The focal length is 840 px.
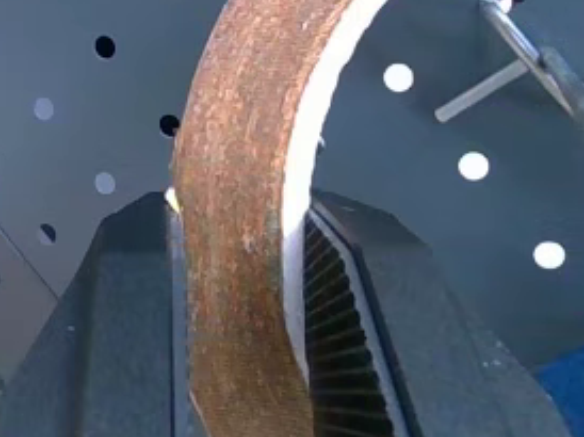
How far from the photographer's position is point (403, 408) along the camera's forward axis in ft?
0.225

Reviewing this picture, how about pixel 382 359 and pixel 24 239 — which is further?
pixel 24 239

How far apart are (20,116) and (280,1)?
0.406 feet

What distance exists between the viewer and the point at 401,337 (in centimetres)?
7.2

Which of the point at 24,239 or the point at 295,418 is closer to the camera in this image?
the point at 295,418

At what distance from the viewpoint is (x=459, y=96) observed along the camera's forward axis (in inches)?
6.39

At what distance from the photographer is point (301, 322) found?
0.316 feet

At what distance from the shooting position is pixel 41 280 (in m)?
0.223

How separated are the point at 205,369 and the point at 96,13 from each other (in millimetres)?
109

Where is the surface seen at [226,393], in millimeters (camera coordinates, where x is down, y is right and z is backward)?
(20, -8, -99)

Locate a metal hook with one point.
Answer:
[578,88]

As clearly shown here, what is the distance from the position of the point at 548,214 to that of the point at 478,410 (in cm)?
10.7

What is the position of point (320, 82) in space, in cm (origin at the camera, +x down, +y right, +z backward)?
(-1.5, 0.3, -9.6)

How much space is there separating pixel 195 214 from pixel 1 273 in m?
0.146

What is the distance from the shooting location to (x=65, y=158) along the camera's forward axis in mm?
201

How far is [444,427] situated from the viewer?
2.60 inches

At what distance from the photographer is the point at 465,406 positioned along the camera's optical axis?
68 mm
